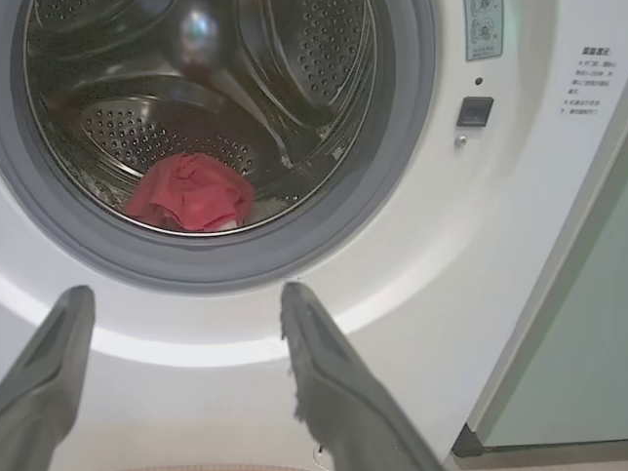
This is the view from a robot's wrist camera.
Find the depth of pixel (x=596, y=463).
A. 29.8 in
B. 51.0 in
A.
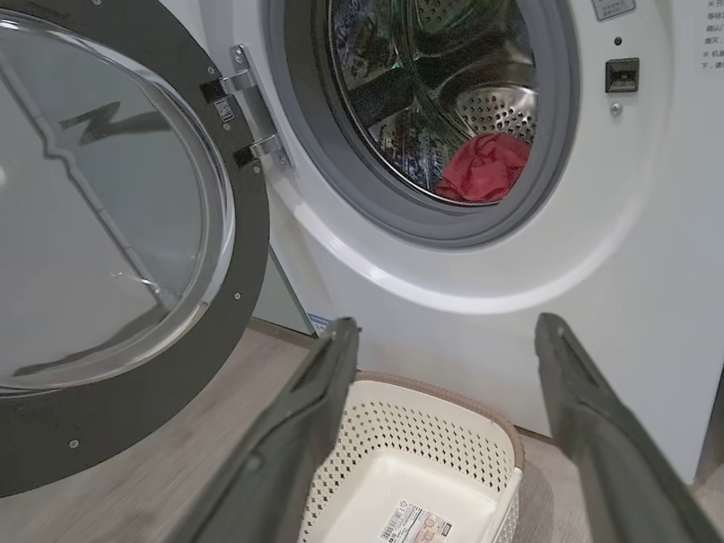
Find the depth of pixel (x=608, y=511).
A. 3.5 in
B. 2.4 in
B.
